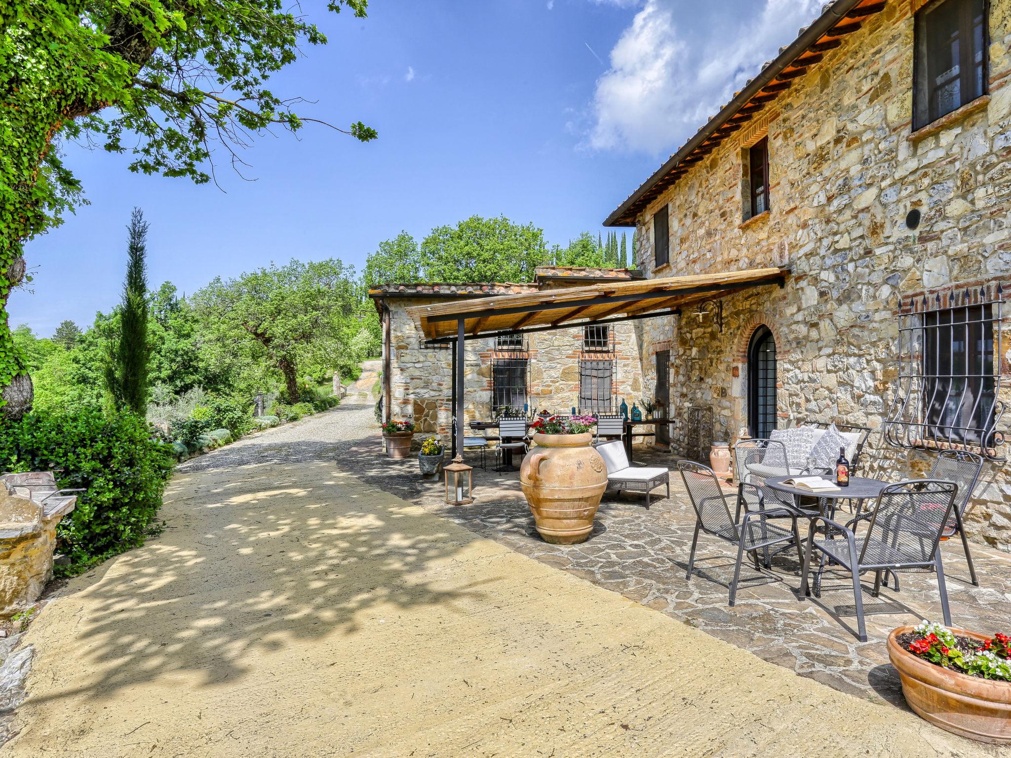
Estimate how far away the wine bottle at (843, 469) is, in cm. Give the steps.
Endpoints: (841, 447), (843, 487)
Actual size: about 28.7 cm
Size in pixels = sqrt((843 - 841)^2 + (487 - 447)^2) = 40 px
Focal length: about 490 px
Distance from the camera = focal length * actual size / size in pixels = 490 * 28.7 / 40 = 351.6 cm
